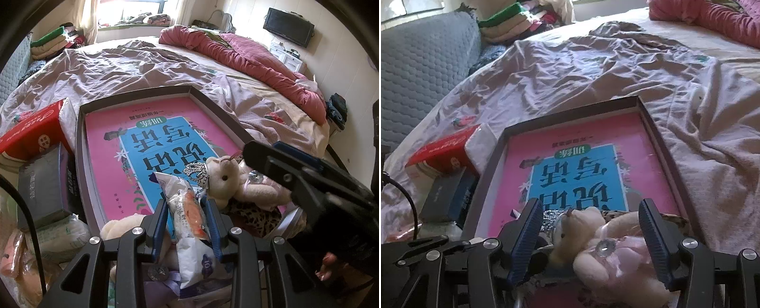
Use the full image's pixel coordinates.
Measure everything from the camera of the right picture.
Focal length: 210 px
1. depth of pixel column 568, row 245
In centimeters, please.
14.7 cm.
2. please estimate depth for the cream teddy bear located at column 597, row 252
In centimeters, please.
12.7 cm.
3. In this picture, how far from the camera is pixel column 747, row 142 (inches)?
6.9 in.
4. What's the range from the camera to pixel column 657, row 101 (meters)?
0.315 m.
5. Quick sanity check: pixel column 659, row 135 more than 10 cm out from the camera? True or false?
True.
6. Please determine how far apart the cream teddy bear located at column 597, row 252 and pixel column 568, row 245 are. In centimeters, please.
2.7 cm.
